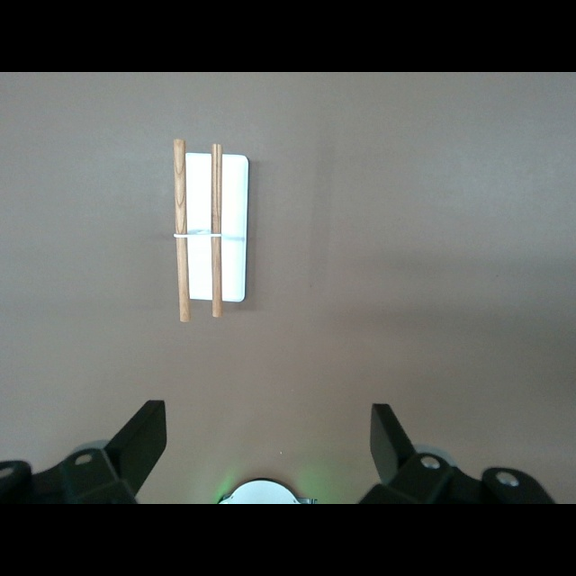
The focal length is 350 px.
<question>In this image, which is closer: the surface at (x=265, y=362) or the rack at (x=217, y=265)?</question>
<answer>the rack at (x=217, y=265)</answer>
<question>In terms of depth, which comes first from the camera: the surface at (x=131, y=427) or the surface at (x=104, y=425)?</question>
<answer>the surface at (x=131, y=427)</answer>
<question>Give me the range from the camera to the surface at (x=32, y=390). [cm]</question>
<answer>approximately 67 cm</answer>
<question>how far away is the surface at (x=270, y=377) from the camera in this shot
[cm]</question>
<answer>approximately 64 cm</answer>
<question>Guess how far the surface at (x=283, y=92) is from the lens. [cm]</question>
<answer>approximately 53 cm</answer>
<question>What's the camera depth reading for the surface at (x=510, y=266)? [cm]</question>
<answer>approximately 58 cm</answer>
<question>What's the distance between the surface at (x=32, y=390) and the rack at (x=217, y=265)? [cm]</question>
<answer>approximately 49 cm</answer>
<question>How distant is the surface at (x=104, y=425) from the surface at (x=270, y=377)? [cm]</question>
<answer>approximately 34 cm</answer>
